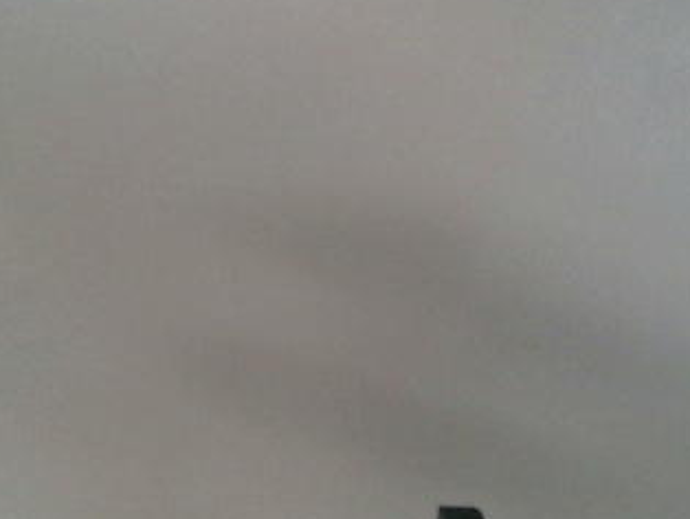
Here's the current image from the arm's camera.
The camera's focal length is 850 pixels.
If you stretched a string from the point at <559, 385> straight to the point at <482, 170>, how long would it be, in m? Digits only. 0.140
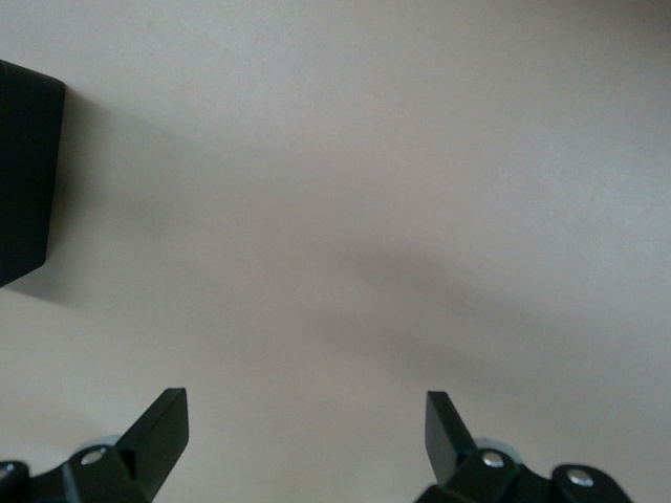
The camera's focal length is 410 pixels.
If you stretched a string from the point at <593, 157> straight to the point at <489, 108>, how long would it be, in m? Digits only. 0.130
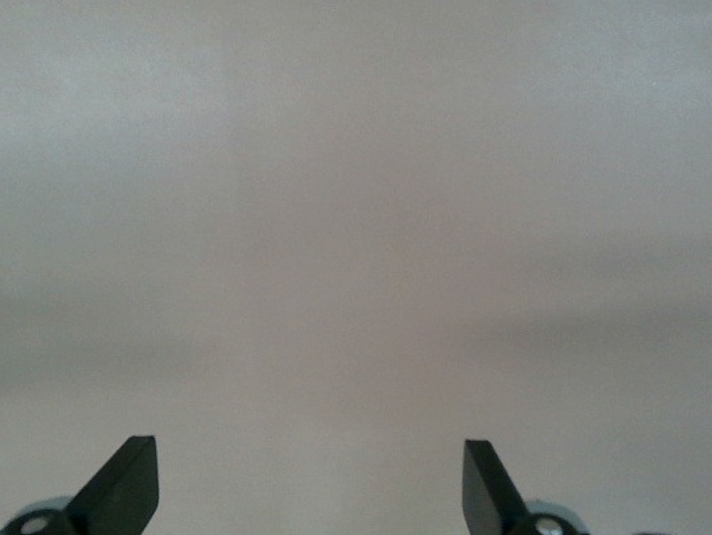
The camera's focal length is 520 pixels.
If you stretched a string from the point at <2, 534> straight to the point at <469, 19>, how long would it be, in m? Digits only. 0.531
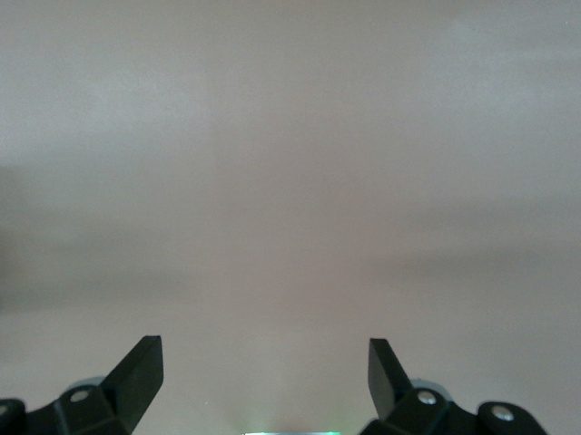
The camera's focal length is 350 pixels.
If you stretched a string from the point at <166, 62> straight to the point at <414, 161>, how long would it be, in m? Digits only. 0.401
